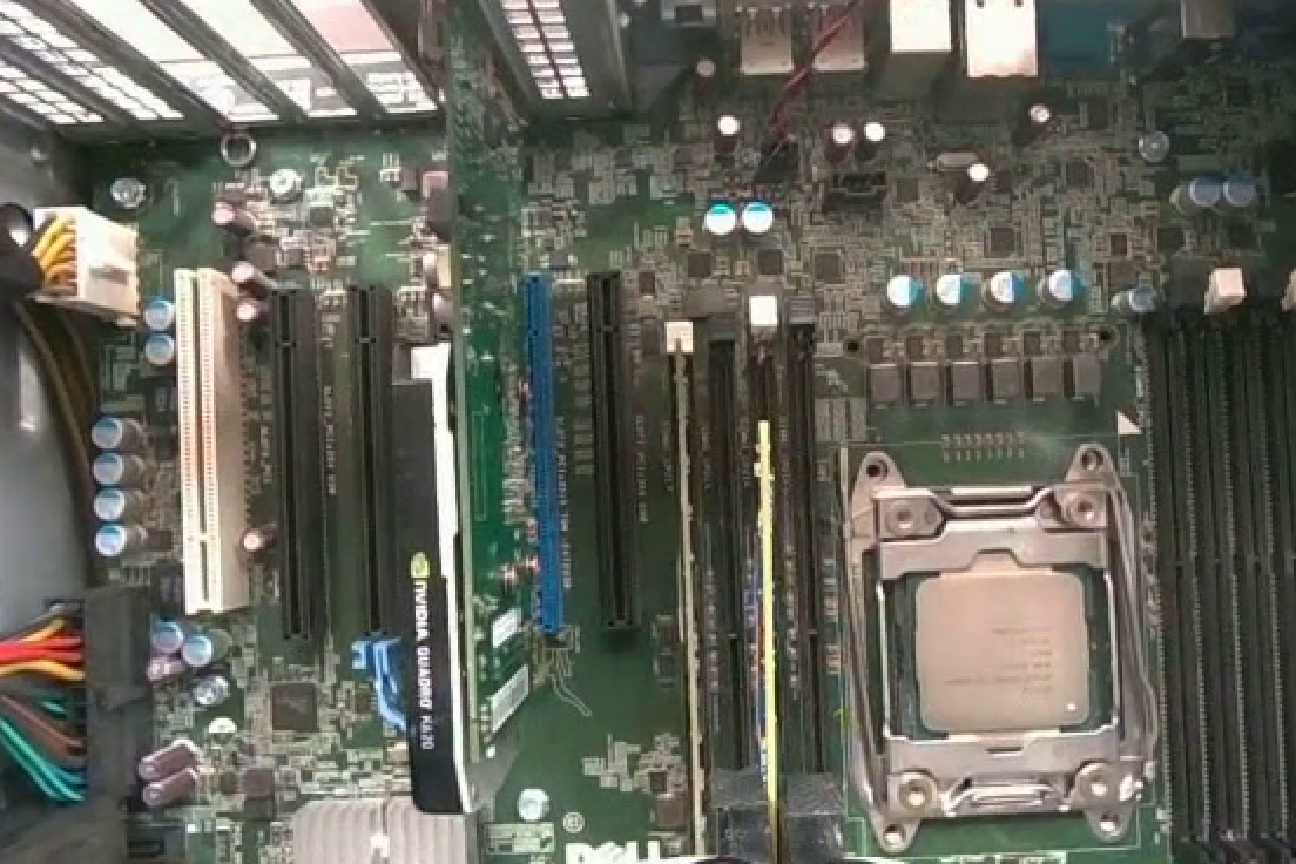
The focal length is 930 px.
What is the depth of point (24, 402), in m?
0.226
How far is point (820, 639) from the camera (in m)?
0.240
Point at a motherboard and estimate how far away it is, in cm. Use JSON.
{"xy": [707, 473], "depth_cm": 23.9}
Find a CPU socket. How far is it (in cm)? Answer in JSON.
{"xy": [1001, 696], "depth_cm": 23.4}
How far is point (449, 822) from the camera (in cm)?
23.0
